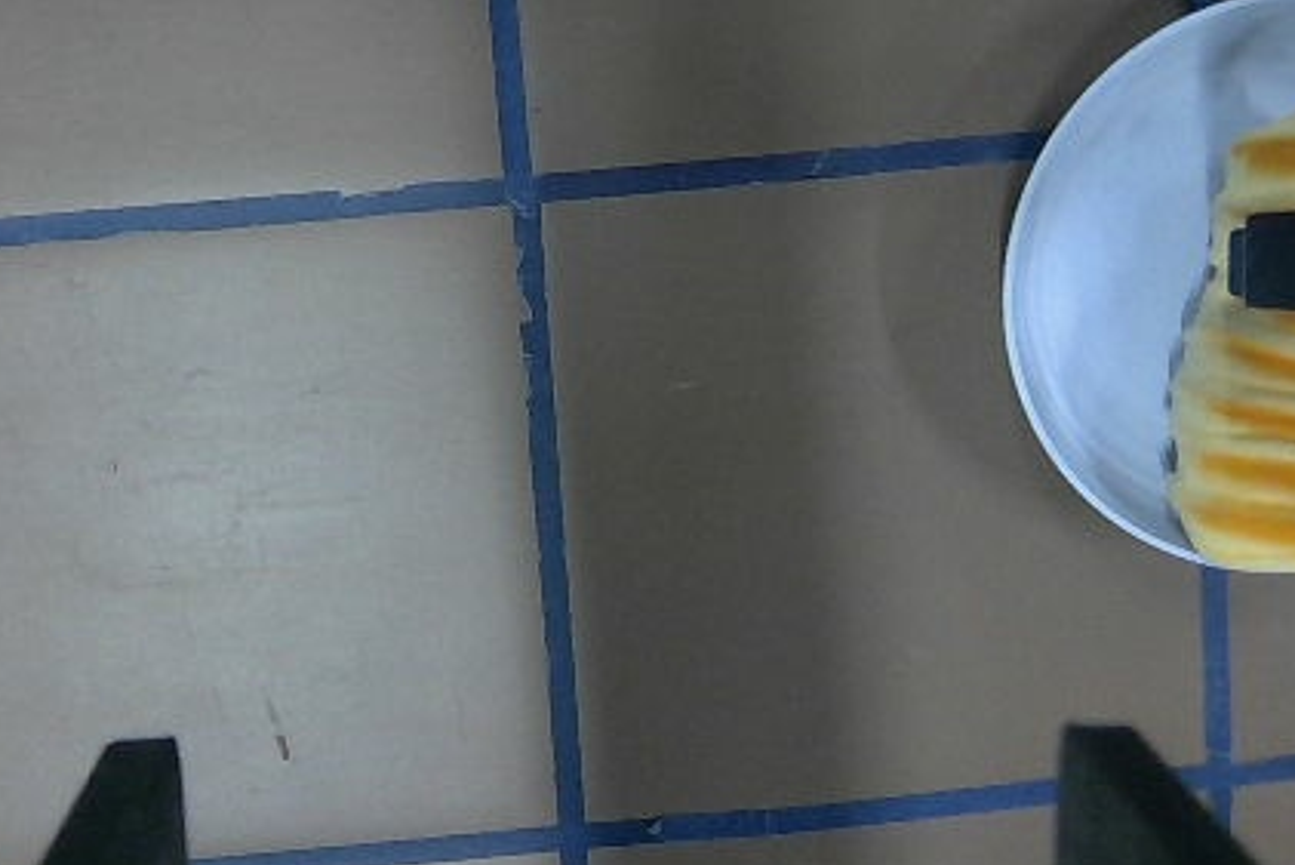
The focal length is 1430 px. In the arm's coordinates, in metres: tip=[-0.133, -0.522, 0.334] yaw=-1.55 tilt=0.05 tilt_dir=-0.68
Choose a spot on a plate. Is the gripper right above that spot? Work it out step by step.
Plate: pixel (1090, 303)
Where the gripper would land: (511, 341)
Gap right in the image ≈ 0.205 m
Gap up in the image ≈ 0.009 m
Image right, in the arm's axes = (cos(yaw), sin(yaw)) = (cos(-1.55), sin(-1.55)) = (0.021, -1.000)
Image up, in the arm's axes = (-sin(yaw), cos(yaw)) = (1.000, 0.021)
Move = gap right × image right + gap up × image up = 0.205 × (0.021, -1.000) + 0.009 × (1.000, 0.021) = (0.013, -0.205) m
Goal = tip + move = (-0.133, -0.522) + (0.013, -0.205) = (-0.120, -0.727) m
Length of the move = √(0.013² + (-0.205)²) = 0.205 m
Lined up (within 0.02 m)? 0.205 ≥ 0.02, so no
